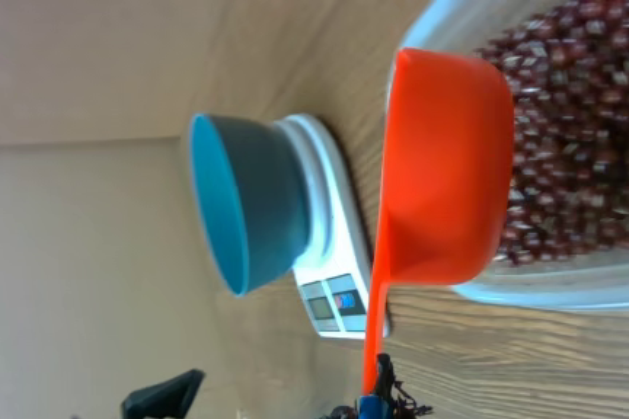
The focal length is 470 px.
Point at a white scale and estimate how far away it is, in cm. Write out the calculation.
Position in the image: (334, 262)
Opposite edges: (312, 116), (341, 337)
Span in the image = √((341 − 312)² + (337 − 116)²) = 223 px
Physical span ≈ 21.2 cm
Depth = focal length × physical span ÷ span in the image = 470 × 21.2 ÷ 223 = 44.7 cm
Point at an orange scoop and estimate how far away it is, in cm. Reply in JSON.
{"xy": [450, 114], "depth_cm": 10.2}
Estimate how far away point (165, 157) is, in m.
1.108
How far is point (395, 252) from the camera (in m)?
0.103
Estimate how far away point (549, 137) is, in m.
0.183
